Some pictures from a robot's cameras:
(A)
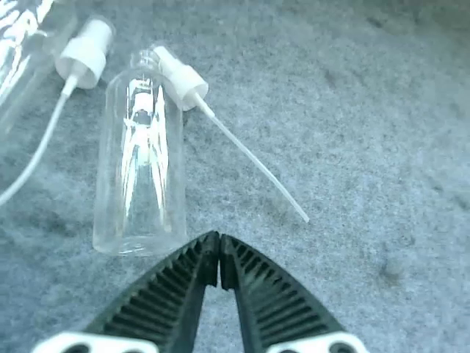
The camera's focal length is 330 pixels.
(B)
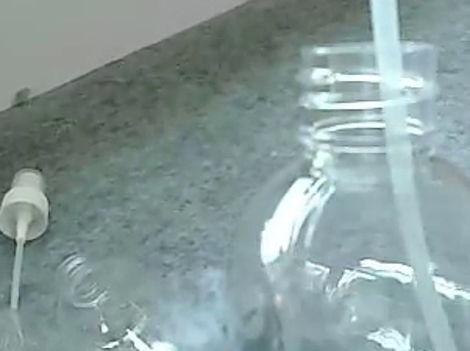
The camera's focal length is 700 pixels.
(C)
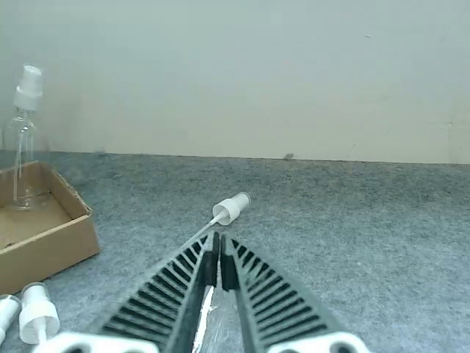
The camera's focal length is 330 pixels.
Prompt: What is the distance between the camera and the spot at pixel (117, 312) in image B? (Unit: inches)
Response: About 11.9 inches.

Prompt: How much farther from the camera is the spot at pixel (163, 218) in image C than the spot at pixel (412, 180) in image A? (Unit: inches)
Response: 3.0 inches.

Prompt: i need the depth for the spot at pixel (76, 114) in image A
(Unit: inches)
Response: About 7.4 inches.

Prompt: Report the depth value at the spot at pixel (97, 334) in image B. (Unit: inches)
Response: About 11.5 inches.

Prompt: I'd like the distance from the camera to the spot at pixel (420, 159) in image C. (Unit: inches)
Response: About 16.8 inches.

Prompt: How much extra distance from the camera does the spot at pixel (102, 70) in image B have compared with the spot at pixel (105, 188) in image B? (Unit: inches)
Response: About 4.9 inches.

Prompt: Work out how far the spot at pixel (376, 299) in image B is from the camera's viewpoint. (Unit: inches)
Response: About 4.5 inches.

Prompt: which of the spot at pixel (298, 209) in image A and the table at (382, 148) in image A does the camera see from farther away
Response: The table at (382, 148) in image A.

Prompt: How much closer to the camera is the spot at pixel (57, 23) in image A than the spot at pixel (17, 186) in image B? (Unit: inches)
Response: 6.4 inches.

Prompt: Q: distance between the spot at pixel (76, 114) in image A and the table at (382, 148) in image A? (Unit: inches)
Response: About 8.7 inches.

